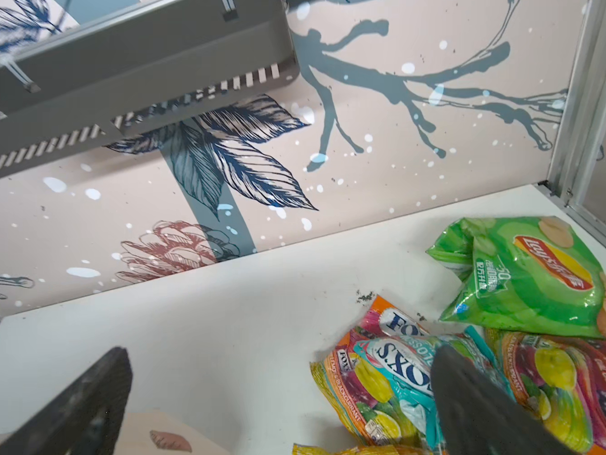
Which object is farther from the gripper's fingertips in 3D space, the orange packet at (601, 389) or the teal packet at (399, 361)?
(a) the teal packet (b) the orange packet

(b)

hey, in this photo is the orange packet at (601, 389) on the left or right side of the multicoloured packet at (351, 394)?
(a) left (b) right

(b)

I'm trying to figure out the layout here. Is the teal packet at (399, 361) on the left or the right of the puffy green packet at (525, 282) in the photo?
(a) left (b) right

(a)

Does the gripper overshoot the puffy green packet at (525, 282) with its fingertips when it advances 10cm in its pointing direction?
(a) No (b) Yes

(a)

